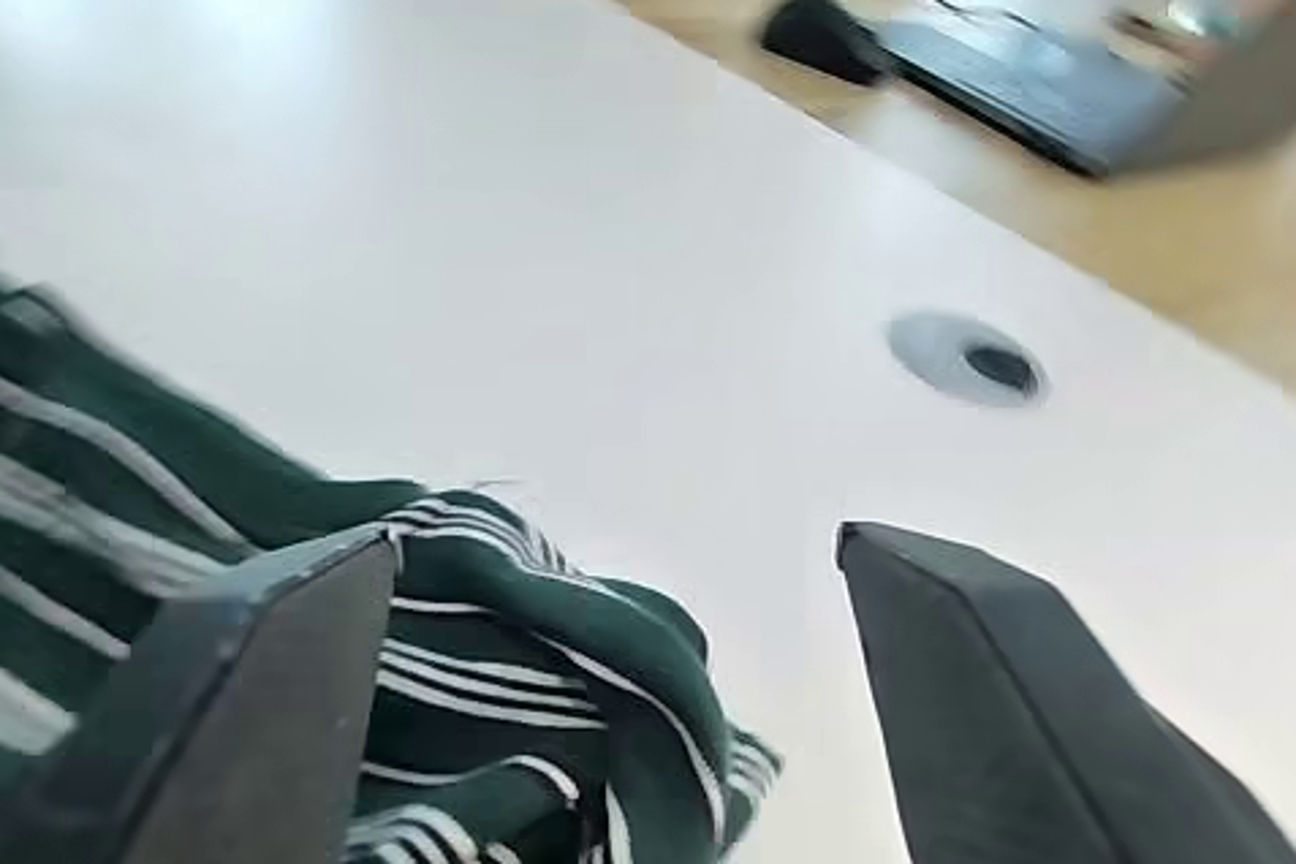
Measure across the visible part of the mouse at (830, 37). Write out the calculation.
Real size ≈ 4.3 cm
Edge pixels: (818, 72), (842, 8)
Apparent size = √((842 - 818)² + (72 - 8)²) = 68 px
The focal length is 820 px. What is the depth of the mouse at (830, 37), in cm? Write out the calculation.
Distance from the camera = focal length × real size / apparent size = 820 × 4.3 / 68 = 51.9 cm
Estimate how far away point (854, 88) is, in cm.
53.1
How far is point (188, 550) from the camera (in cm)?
17.2
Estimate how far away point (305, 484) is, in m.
0.190
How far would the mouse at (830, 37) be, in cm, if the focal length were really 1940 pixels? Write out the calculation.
Distance from the camera = focal length × real size / apparent size = 1940 × 4.3 / 68 = 122.7 cm
